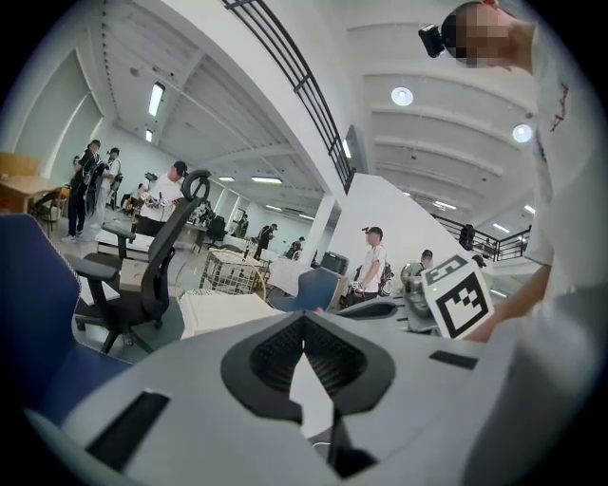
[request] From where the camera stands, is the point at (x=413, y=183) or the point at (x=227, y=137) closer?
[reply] the point at (x=227, y=137)
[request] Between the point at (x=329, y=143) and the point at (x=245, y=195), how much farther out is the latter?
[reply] 2.52m
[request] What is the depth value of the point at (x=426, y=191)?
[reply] 5.64m
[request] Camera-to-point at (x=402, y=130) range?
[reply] 3.74m
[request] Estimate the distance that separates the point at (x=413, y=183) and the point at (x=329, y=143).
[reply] 5.75m
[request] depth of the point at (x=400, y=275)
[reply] 3.04m
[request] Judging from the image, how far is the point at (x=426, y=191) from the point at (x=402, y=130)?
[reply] 3.53m
